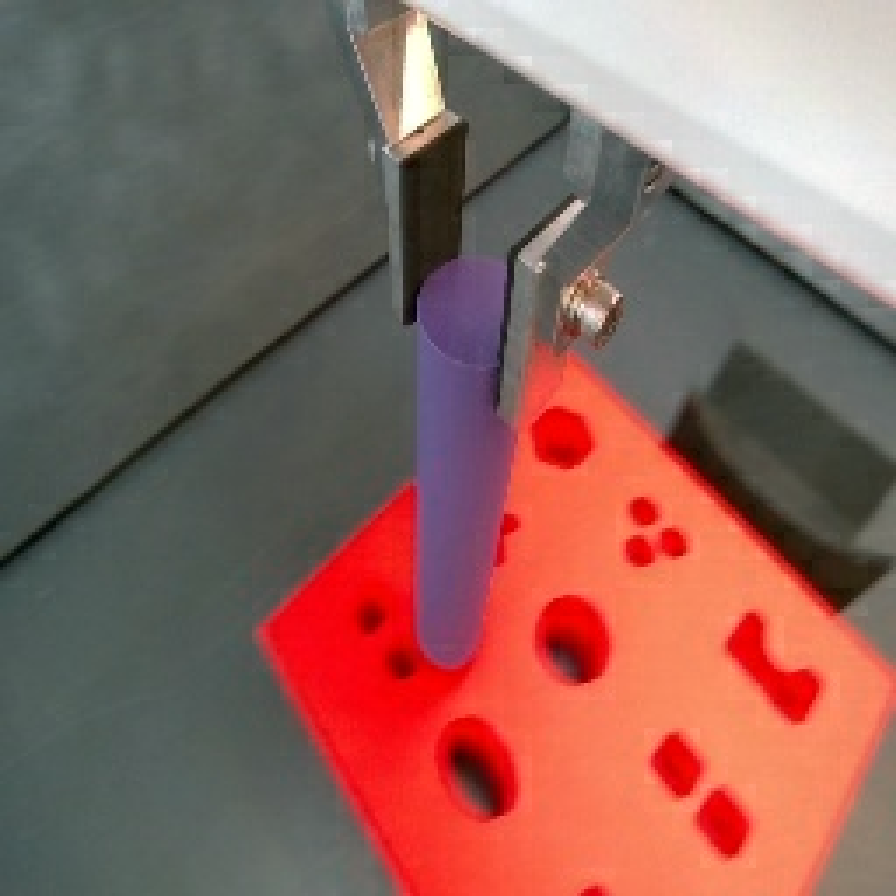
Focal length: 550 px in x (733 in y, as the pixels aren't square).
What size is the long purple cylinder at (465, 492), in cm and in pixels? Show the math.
True span ≈ 15.7 cm
Edge pixels: (465, 260), (465, 663)
Span in pixels = 663 - 260 = 403 px
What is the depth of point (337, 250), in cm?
43.6
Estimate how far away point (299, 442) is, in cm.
38.3
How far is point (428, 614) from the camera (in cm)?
24.3
